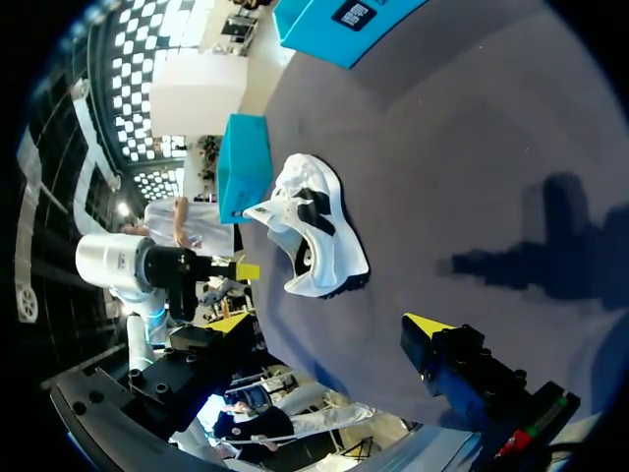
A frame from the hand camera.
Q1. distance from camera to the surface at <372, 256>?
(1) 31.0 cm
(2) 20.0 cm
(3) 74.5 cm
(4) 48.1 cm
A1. 1

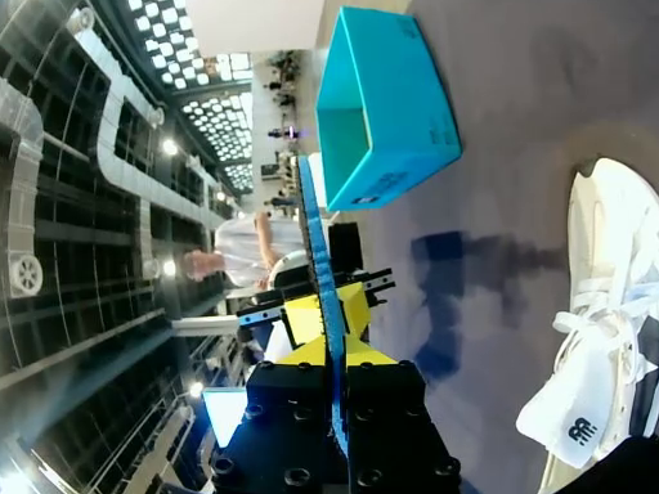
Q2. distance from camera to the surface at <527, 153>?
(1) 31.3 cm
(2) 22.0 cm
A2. 2

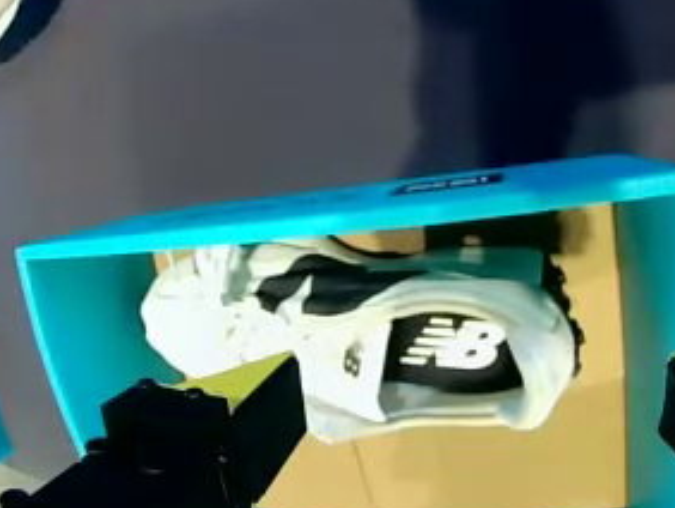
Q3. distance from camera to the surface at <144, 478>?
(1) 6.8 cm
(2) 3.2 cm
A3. 1

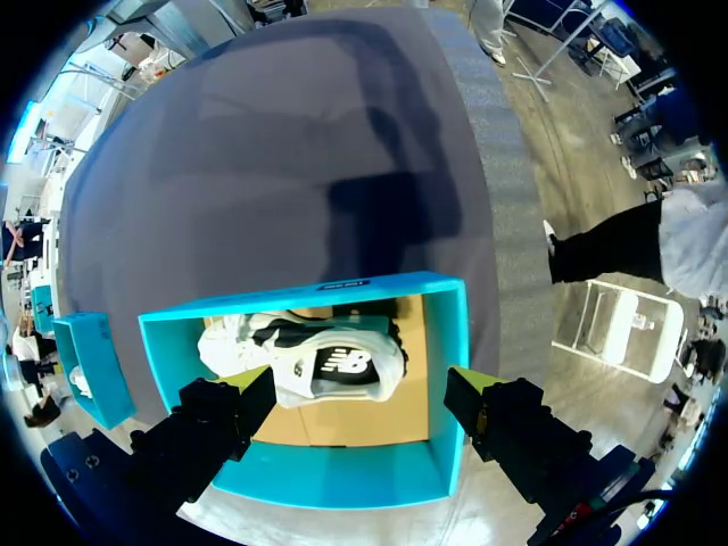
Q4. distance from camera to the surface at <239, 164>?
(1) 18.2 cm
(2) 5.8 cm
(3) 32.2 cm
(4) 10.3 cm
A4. 3

